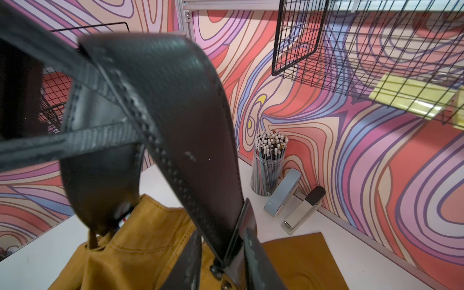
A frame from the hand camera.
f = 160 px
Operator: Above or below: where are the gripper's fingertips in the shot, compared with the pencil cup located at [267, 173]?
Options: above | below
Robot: below
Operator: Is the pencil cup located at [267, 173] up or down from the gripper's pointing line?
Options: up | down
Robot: down
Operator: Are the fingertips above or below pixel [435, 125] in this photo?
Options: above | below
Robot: below
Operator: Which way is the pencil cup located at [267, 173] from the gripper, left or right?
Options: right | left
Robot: right
